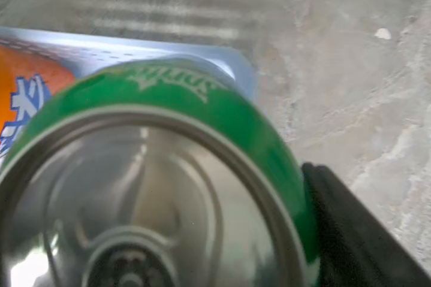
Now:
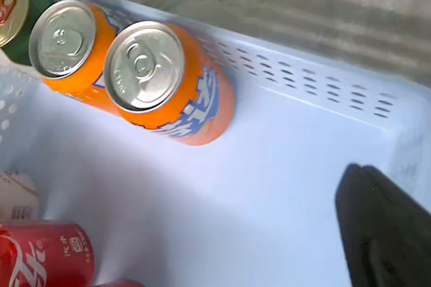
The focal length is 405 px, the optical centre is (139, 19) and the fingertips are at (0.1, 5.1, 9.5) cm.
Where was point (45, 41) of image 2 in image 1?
out of view
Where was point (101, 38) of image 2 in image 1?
out of view
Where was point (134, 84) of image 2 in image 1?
out of view
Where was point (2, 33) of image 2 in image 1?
out of view
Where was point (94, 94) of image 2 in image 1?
out of view
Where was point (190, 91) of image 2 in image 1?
[3, 112]
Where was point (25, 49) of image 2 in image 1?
out of view
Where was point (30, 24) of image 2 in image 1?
out of view
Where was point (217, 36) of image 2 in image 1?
[31, 39]
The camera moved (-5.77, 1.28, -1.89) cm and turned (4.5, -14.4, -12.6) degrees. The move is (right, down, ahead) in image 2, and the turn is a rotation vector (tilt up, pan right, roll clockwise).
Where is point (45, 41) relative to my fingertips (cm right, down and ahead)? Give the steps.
Same point in image 1: out of view, so can't triangulate
Depth by eye ≈ 28.8 cm
Right of the camera ≈ -6.7 cm
Down from the camera ≈ 1.4 cm
From the fingertips = (right, down, depth) − fingertips = (-6.7, 1.4, 28.8) − (0.1, 5.1, 9.5) = (-6.8, -3.7, 19.3) cm
Would the fingertips close on that exact spot? no
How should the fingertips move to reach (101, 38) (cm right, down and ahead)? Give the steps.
Same point in image 1: out of view, so can't triangulate
Depth by eye ≈ 27.4 cm
Right of the camera ≈ -2.6 cm
Down from the camera ≈ 1.1 cm
From the fingertips = (right, down, depth) − fingertips = (-2.6, 1.1, 27.4) − (0.1, 5.1, 9.5) = (-2.7, -4.0, 17.9) cm
Would the fingertips close on that exact spot? no
